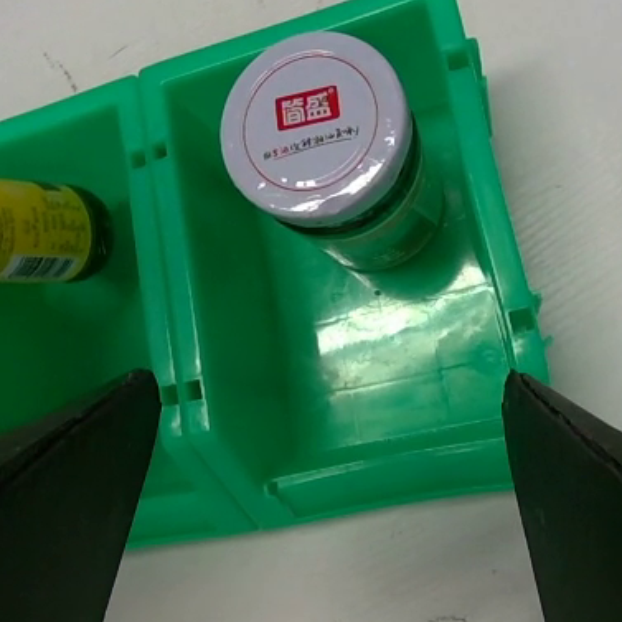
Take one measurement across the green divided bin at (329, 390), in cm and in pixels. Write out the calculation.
True span ~ 18.1 cm
Opposite edges: (108, 84), (216, 535)
Apparent span = sqrt((216 - 108)**2 + (535 - 84)**2) = 464 px
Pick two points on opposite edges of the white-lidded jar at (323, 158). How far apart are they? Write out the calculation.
True span ~ 5.7 cm
Opposite edges: (241, 192), (413, 123)
Apparent span = sqrt((413 - 241)**2 + (192 - 123)**2) = 185 px
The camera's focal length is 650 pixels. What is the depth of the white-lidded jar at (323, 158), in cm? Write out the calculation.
Distance = focal length * true span / apparent span = 650 * 5.7 / 185 = 20.0 cm
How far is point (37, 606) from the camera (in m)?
0.094
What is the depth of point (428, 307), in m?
0.281
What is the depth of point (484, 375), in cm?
27.2
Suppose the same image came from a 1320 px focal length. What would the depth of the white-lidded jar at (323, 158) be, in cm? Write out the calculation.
Distance = focal length * true span / apparent span = 1320 * 5.7 / 185 = 40.7 cm
